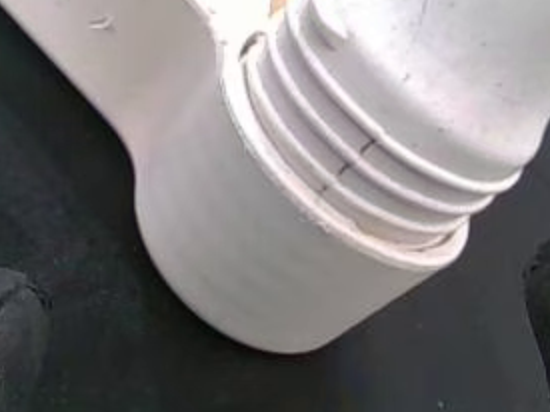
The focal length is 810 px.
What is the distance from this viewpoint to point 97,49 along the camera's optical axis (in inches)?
6.59

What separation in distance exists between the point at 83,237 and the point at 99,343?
0.024m

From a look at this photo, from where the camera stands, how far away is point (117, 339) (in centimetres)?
15.5

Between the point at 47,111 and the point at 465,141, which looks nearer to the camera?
the point at 465,141

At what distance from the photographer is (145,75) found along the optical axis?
6.43 inches

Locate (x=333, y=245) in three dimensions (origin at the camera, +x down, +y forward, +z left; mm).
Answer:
(7, 142, -10)

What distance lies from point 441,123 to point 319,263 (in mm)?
35

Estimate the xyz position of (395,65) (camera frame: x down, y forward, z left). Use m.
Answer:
(-0.022, 0.127, -0.018)

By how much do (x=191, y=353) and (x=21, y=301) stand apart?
0.255 feet

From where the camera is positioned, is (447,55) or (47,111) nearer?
(447,55)

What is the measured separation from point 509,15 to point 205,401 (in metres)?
0.090

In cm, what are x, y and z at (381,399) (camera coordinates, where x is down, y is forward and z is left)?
(4.5, 19.2, -2.4)

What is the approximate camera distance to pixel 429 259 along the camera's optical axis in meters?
0.153

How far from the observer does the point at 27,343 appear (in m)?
0.092

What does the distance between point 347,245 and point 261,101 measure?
0.029 meters

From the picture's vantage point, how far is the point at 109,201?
0.575ft

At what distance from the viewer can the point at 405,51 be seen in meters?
0.127

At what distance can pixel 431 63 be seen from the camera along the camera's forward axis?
0.418 ft

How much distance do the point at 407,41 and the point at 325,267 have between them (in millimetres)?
44

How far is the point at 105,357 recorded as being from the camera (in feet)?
0.497
